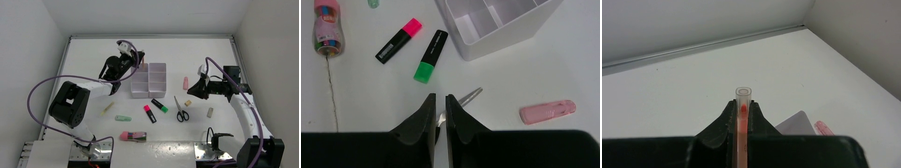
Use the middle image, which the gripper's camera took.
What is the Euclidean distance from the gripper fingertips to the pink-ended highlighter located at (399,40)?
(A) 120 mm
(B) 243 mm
B
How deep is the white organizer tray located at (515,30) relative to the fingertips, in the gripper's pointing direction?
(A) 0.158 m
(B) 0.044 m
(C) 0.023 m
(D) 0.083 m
A
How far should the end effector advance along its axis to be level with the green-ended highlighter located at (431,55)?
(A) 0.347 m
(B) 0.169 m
B
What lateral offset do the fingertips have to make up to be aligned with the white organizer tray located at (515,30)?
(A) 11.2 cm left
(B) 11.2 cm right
B
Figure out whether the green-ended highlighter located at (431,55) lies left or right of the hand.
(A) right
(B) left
B
